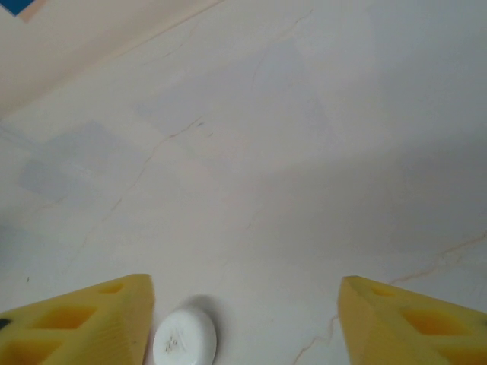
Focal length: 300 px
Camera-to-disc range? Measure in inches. 8 inches
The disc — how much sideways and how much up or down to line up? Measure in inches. 2 inches left and 4 inches down
